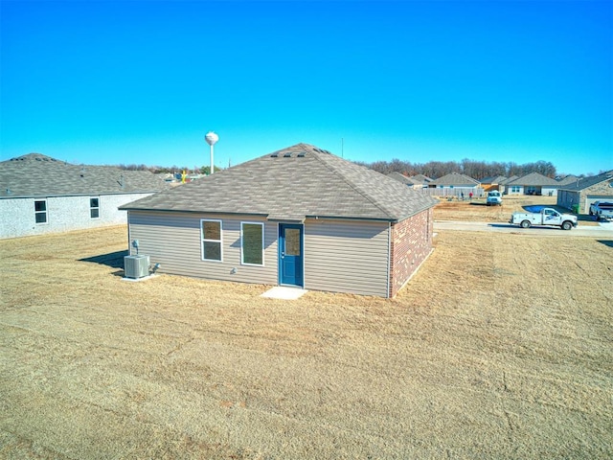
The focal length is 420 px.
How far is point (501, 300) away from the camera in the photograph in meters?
12.1

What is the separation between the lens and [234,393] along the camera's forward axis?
6828 mm

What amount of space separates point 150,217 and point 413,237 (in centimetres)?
961

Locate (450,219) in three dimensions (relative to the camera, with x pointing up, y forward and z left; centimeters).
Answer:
(89, 3706, -1280)

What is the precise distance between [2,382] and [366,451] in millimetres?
6245

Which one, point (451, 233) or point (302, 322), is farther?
point (451, 233)

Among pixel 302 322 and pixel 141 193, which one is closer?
pixel 302 322

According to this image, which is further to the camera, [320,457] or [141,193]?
[141,193]

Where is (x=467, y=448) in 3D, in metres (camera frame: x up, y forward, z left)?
(-2.84, 5.45, -2.11)

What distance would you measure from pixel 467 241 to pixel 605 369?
16.4 metres

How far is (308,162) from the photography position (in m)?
16.1

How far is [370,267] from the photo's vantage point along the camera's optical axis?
12.3m

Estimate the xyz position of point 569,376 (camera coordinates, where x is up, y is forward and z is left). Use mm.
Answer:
(-2618, 7480, -4712)

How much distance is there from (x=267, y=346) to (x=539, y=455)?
5.10 meters

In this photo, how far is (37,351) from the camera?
8.43 metres

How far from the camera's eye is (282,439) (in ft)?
18.5

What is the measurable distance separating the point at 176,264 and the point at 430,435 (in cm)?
1125

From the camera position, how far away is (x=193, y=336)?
30.3 feet

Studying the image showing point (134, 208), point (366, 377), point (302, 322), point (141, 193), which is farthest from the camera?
point (141, 193)

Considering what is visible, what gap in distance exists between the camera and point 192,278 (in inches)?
575

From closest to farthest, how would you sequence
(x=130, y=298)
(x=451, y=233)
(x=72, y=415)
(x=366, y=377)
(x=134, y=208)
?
(x=72, y=415)
(x=366, y=377)
(x=130, y=298)
(x=134, y=208)
(x=451, y=233)

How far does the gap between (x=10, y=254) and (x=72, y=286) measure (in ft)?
27.5

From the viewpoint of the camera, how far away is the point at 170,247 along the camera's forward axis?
15.0m
